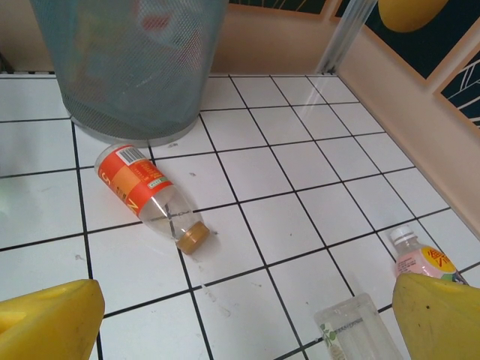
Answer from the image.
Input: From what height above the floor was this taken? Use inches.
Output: 13.6
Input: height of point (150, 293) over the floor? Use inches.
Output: 0.0
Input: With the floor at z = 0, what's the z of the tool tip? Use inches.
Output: 10.0
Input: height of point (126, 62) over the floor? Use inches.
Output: 5.4
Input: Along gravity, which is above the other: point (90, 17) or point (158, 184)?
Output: point (90, 17)
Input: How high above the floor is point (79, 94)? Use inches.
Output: 2.6
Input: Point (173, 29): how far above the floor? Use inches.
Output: 7.3
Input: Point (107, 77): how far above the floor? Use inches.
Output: 4.4
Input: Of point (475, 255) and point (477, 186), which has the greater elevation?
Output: point (477, 186)
